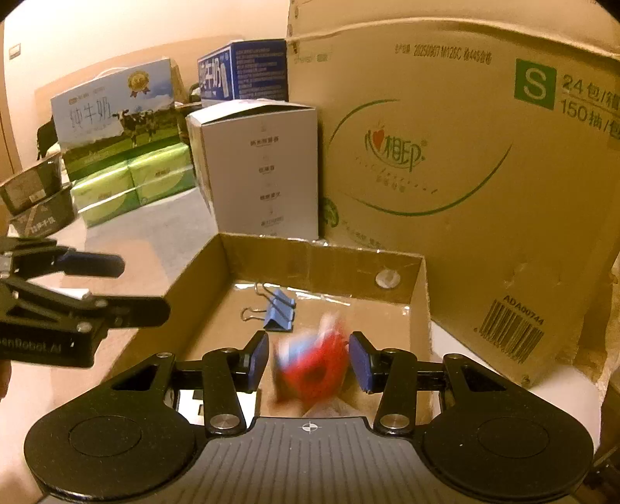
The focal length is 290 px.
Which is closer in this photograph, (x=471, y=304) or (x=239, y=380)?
(x=239, y=380)

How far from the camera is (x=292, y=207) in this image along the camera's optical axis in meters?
0.351

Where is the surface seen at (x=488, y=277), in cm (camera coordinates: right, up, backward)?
(14.6, -0.7, -20.3)

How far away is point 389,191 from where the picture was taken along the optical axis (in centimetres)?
26.3

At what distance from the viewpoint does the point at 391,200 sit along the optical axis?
0.266 m

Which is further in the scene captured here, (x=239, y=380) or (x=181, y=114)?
(x=181, y=114)

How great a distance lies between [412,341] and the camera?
0.818 feet

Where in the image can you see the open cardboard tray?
(420, 310)

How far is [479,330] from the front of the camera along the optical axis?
228 millimetres

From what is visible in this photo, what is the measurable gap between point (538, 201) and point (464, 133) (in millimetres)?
71

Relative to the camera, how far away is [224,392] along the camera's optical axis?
0.070m

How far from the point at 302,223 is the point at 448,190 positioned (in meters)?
0.203

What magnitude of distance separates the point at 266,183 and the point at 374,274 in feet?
0.511

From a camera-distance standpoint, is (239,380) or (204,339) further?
(204,339)

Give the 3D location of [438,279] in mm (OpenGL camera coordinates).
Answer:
(122, -10, -252)

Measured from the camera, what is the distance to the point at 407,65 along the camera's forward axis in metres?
0.182

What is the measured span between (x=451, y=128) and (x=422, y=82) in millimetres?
45

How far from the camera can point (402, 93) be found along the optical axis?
20.0 centimetres
